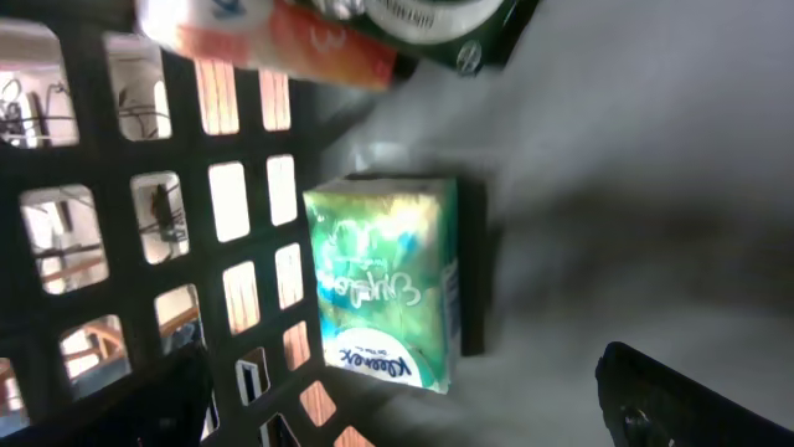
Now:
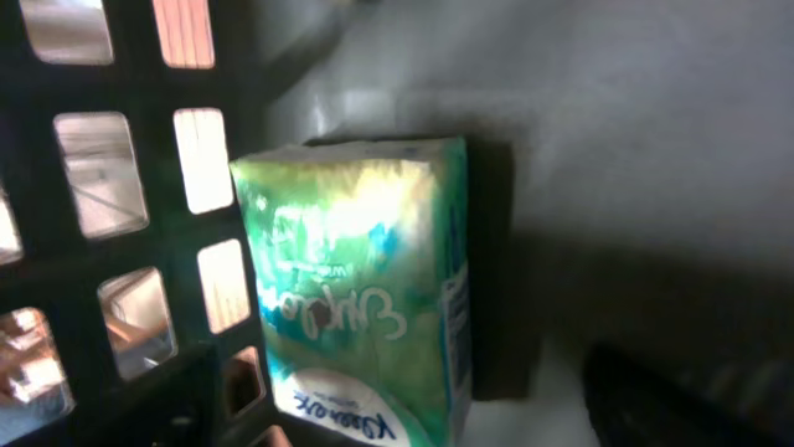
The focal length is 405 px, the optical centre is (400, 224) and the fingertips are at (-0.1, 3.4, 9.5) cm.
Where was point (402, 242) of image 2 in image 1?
[419, 244]
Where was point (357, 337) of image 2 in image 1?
[388, 304]
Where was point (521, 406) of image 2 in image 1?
[494, 357]
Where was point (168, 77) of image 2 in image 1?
[265, 137]
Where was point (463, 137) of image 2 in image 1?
[455, 178]
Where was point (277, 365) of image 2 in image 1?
[329, 328]
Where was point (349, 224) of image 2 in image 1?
[385, 232]
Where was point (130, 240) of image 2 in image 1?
[238, 242]
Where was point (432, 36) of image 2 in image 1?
[434, 113]
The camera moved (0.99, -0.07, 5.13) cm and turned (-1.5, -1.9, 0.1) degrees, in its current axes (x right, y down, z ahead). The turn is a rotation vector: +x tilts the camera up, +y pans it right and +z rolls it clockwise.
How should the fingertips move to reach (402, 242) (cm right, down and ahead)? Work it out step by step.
Same point in image 1: (419, 244)
Lens distortion: small
Without the rotation = (419, 244) rotated by (1.5, 1.9, -0.1) degrees = (432, 233)
Parallax in x = 432 - 402 = 30 px
Pixels from centre = 432 - 400 = 32 px
Depth = (focal length * move right - pixels from centre * move ahead) / parallax = (405 * 0.99 - 32 * 5.13) / 30 = (400.95 - 164.16) / 30 = 236.79 / 30 = 7.9 cm
Right of the camera = (x - centre x) * depth / focal length = (402 - 400) * 7.9 / 405 = 0.0 cm
Down from the camera = (y - centre y) * depth / focal length = (242 - 224) * 7.9 / 405 = 0.4 cm
From the fingertips = (right, down, depth) - fingertips = (0.0, 0.4, 7.9) - (-0.1, 3.4, 9.5) = (0.1, -3.0, -1.6) cm
If I closed now, would that point be between the fingertips? no
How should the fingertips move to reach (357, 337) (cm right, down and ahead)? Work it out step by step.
Same point in image 1: (388, 304)
Lens distortion: small
Without the rotation = (388, 304) rotated by (1.5, 1.9, -0.1) degrees = (402, 293)
Parallax in x = 402 - 357 = 45 px
Pixels from centre = 402 - 400 = 2 px
Depth = (focal length * move right - pixels from centre * move ahead) / parallax = (405 * 0.99 - 2 * 5.13) / 45 = (400.95 - 10.26) / 45 = 390.69 / 45 = 8.7 cm
Right of the camera = (x - centre x) * depth / focal length = (357 - 400) * 8.7 / 405 = -0.9 cm
Down from the camera = (y - centre y) * depth / focal length = (337 - 224) * 8.7 / 405 = 2.4 cm
From the fingertips = (right, down, depth) - fingertips = (-0.9, 2.4, 8.7) - (-0.1, 3.4, 9.5) = (-0.8, -1.0, -0.8) cm
If I closed now, would that point be between the fingertips? maybe
